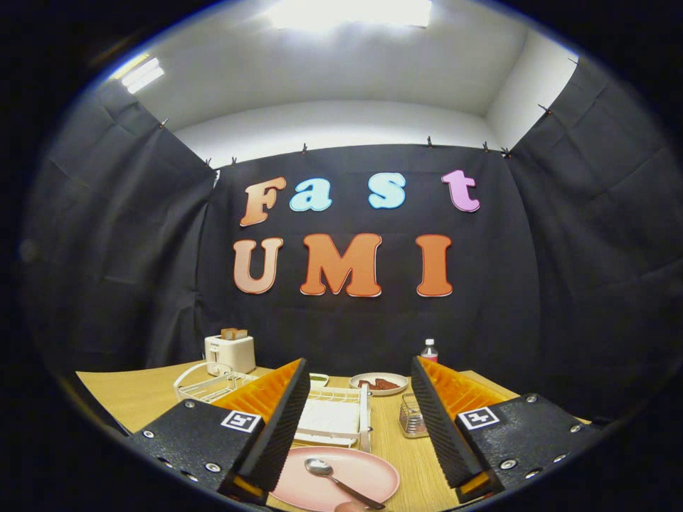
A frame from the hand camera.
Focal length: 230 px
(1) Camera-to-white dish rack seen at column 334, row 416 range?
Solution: ~16.2 inches.
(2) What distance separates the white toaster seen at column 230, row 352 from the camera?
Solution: ~24.1 inches.
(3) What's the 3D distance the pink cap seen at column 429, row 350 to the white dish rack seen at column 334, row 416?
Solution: ~15.1 inches.
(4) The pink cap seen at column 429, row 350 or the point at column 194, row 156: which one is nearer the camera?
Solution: The pink cap seen at column 429, row 350.
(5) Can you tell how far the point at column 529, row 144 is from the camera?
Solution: ~34.1 inches.
